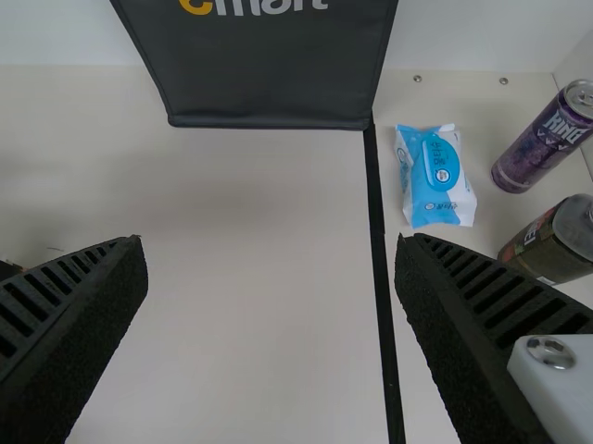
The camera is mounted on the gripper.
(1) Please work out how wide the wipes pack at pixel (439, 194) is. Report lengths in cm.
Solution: 7.7
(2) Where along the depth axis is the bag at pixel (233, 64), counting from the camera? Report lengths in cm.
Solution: 44.1
